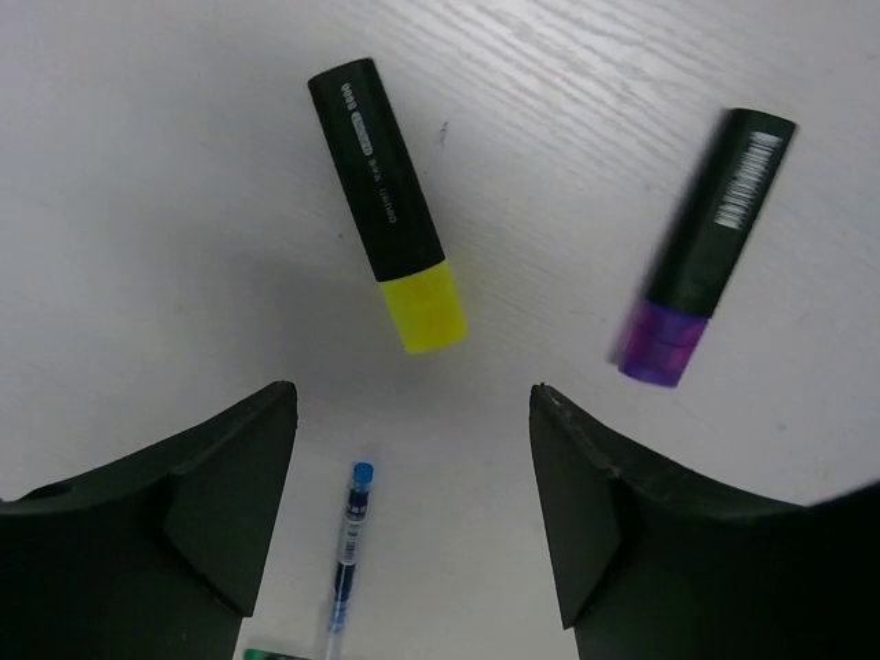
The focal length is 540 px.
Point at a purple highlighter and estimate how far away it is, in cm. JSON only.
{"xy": [704, 248], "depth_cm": 19.7}
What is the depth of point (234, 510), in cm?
10.5
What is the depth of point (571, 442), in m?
0.103
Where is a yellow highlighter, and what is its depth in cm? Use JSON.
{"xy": [392, 227], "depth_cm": 19.4}
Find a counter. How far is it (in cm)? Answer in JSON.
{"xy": [167, 165], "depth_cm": 20.1}
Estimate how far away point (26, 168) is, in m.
0.201
